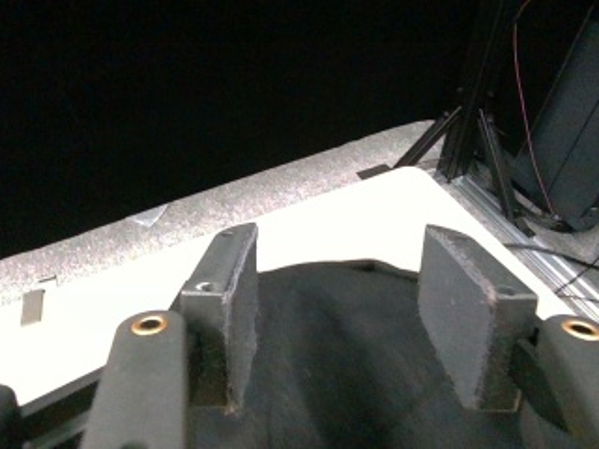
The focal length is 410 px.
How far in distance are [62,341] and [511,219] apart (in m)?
1.406

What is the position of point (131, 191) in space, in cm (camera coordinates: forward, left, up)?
(115.2, 47.5, 9.3)

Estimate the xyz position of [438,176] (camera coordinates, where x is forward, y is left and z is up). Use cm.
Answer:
(158.8, -54.5, 18.6)

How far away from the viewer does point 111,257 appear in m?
1.273

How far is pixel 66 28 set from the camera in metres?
0.824

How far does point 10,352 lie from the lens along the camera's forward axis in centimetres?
40.7

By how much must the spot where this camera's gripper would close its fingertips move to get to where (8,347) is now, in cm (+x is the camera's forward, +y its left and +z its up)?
(29.9, 30.5, -11.9)

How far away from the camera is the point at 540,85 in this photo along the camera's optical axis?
1.221 meters

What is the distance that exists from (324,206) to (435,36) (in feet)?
3.133

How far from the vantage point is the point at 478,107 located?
52.96 inches

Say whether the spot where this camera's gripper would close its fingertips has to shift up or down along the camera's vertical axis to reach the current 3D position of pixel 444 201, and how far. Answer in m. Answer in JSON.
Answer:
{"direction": "up", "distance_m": 0.037}

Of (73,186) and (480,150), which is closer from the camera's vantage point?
(73,186)

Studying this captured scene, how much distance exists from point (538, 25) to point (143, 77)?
1082mm

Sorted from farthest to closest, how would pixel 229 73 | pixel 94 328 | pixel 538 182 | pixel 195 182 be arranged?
1. pixel 538 182
2. pixel 195 182
3. pixel 229 73
4. pixel 94 328

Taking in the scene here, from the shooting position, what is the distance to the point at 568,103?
1174 millimetres

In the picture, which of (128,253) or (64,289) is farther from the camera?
(128,253)

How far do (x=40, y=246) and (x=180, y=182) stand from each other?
0.427 m

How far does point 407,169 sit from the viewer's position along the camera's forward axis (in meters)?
0.570

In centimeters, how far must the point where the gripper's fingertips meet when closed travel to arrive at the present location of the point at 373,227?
39.4

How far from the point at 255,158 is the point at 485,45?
76.2 cm

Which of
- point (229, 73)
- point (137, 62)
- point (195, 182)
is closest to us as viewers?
point (137, 62)

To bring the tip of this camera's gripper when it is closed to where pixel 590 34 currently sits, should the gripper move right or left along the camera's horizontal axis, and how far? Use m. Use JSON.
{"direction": "right", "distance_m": 0.748}

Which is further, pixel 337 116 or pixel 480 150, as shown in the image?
pixel 480 150

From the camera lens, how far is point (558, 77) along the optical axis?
1.169 meters

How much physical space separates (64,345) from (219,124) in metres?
0.817

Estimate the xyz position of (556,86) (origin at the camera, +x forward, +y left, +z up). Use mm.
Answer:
(1183, -753, 403)

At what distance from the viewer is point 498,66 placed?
49.66 inches
